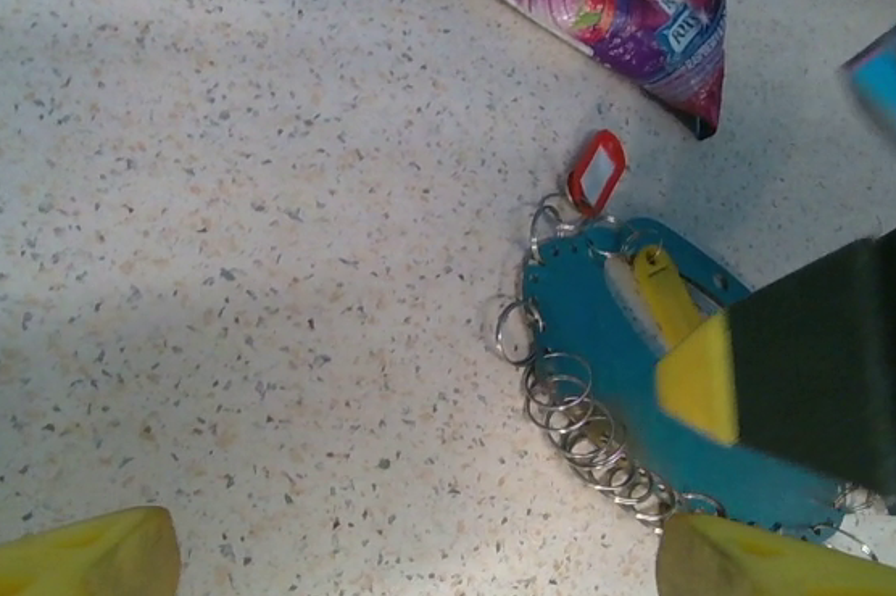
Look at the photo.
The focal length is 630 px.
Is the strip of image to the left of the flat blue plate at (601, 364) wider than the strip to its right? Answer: yes
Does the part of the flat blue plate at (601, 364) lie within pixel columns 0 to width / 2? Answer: no
